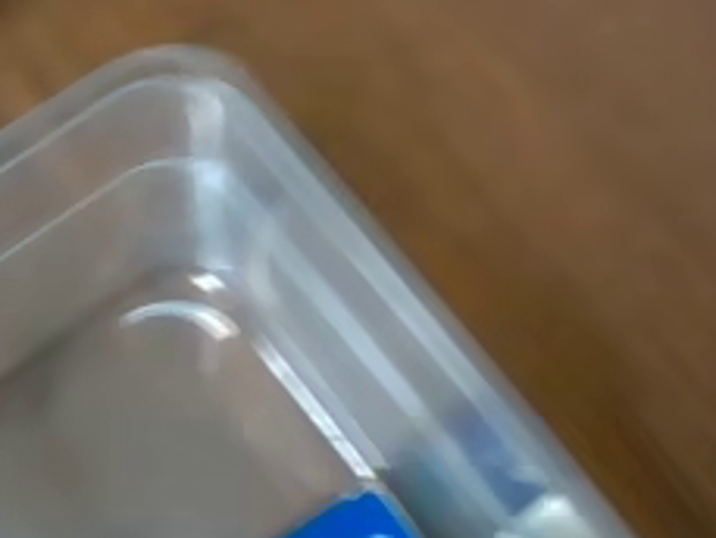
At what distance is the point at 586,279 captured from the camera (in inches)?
12.25

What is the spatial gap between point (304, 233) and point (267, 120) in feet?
0.08

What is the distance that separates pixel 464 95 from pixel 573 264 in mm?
61

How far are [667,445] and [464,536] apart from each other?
2.61 inches

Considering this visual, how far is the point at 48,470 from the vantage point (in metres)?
0.27

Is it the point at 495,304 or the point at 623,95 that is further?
the point at 623,95

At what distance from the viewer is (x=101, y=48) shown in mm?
317

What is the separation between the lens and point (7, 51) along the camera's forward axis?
313 mm

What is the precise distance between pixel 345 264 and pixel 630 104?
0.16 meters

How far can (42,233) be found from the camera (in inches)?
8.91

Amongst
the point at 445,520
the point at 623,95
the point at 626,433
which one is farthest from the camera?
the point at 623,95

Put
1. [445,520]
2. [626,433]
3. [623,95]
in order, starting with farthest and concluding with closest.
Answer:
[623,95]
[626,433]
[445,520]

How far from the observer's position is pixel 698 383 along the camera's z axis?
305mm

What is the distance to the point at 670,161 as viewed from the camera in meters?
0.33

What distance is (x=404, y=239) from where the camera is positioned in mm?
309

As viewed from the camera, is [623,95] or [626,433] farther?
[623,95]

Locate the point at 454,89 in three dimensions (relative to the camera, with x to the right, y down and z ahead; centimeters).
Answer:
(2.7, -5.3, 32.6)

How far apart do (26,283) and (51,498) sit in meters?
0.07

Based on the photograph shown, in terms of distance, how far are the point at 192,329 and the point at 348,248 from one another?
0.10 metres

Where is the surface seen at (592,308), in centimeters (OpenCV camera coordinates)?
(6.4, 1.2, 30.9)

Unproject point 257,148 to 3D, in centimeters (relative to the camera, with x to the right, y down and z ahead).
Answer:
(-2.1, -2.4, 20.7)

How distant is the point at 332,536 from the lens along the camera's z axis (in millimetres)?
247
